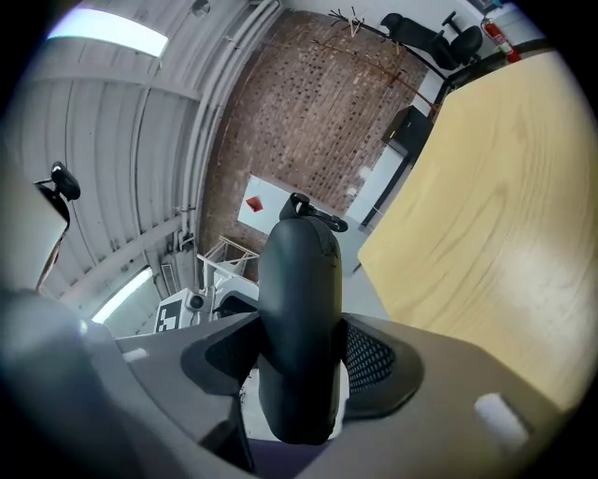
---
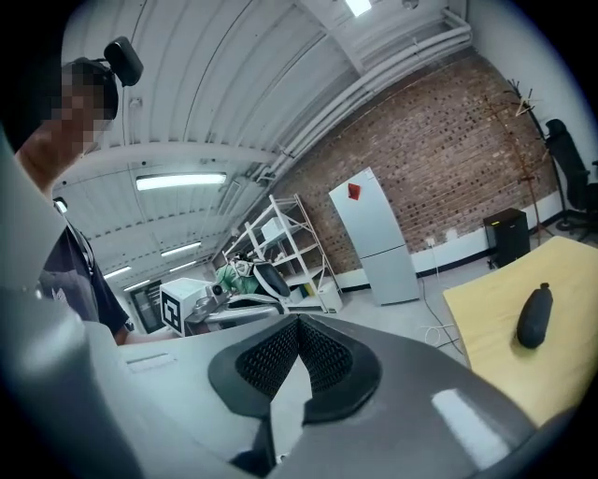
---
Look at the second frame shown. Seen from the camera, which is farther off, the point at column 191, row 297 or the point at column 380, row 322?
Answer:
I think the point at column 380, row 322.
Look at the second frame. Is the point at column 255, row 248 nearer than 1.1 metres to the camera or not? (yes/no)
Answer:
no
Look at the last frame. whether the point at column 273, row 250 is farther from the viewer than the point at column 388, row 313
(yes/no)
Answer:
yes
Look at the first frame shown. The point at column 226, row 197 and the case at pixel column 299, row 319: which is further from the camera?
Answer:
That would be the point at column 226, row 197.
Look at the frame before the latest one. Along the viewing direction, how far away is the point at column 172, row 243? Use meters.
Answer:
Roughly 2.05 metres from the viewpoint.
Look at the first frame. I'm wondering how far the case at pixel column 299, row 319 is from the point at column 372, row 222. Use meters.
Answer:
roughly 1.98 metres
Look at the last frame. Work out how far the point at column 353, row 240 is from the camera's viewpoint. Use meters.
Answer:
Roughly 1.51 metres from the viewpoint.
